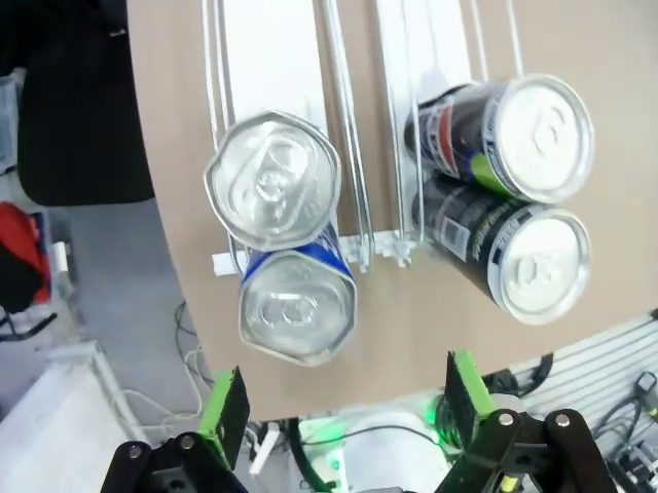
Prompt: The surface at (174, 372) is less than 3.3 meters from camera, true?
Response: Yes.

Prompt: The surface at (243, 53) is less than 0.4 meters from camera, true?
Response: Yes.

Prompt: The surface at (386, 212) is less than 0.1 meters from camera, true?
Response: No.

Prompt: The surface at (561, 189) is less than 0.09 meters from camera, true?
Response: No.

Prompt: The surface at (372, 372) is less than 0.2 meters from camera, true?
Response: No.

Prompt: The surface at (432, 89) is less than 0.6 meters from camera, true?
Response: Yes.

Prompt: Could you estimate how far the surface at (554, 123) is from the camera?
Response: 0.133 meters.

